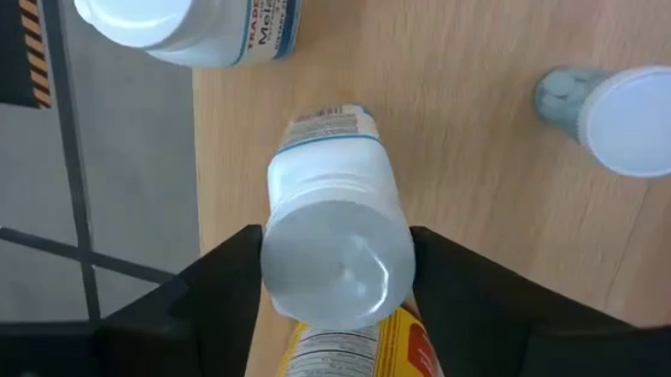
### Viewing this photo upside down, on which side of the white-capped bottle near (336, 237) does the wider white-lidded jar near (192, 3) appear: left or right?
right

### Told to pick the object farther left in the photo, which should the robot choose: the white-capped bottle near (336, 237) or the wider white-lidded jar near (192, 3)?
the wider white-lidded jar

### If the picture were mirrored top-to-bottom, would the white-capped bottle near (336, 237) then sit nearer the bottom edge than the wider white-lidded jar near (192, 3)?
no

